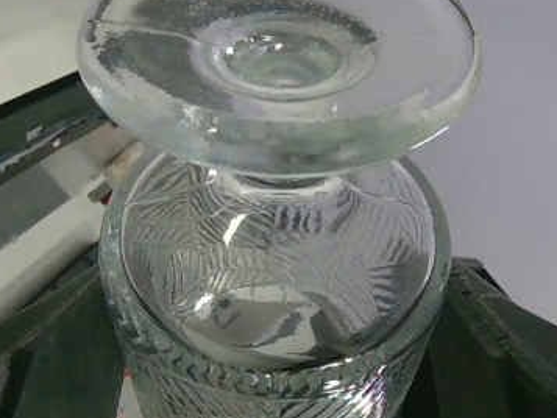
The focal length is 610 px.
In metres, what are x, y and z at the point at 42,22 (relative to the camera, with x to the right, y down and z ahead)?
(-0.083, -0.066, 0.217)

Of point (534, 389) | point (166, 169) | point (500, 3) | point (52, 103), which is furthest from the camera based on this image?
point (500, 3)

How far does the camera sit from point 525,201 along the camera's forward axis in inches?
30.97

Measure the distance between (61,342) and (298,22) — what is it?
6.1 centimetres

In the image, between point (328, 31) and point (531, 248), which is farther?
point (531, 248)

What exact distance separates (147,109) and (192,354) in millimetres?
41

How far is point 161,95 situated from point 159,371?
50 mm

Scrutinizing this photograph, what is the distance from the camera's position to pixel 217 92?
0.08m

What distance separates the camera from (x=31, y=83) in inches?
10.87

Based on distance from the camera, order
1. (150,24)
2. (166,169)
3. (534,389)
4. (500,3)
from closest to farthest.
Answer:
(534,389) → (150,24) → (166,169) → (500,3)

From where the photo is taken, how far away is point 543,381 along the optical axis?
0.229ft

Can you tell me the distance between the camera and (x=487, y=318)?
95 mm

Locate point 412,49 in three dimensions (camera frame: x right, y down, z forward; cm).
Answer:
(1.9, -2.3, 8.7)

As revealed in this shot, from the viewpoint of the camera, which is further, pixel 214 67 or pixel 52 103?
pixel 52 103

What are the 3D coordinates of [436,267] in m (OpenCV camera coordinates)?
(0.028, 0.010, 0.108)

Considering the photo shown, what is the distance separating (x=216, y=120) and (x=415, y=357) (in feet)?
0.20

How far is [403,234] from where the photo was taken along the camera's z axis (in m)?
0.11

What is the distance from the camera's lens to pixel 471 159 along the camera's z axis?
80.0cm

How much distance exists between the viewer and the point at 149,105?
0.08 metres

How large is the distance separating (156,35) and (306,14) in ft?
0.07

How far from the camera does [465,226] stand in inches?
32.29

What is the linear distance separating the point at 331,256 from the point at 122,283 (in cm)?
3.5
